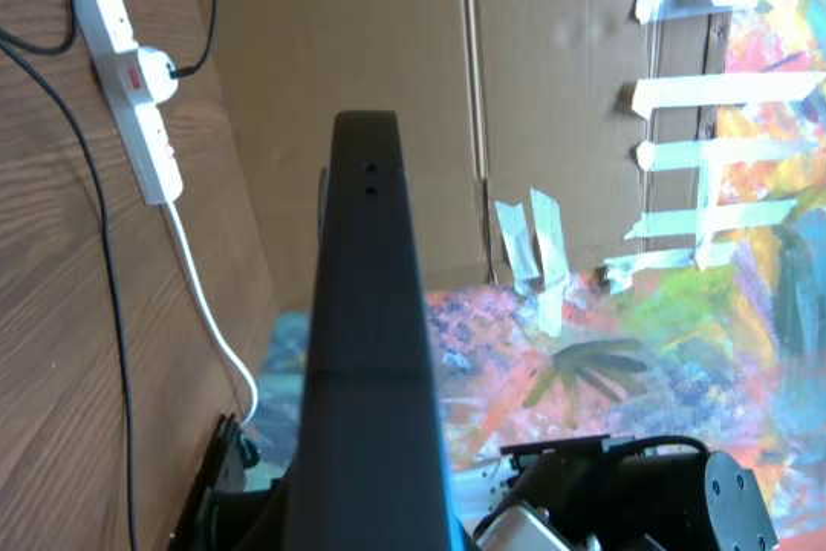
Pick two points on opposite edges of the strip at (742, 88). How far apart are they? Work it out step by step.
Physical size ≈ 33.2 cm
Edges: (633, 100), (820, 81)
Size in pixels = sqrt((820 - 633)^2 + (100 - 81)^2) = 188 px
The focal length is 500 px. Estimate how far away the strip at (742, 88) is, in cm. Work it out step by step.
Distance = focal length * physical size / size in pixels = 500 * 33.2 / 188 = 88.3 cm
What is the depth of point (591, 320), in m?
1.063
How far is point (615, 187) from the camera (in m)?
0.937
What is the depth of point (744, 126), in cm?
89.5
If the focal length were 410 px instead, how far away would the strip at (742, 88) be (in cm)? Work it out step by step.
Distance = focal length * physical size / size in pixels = 410 * 33.2 / 188 = 72.4 cm
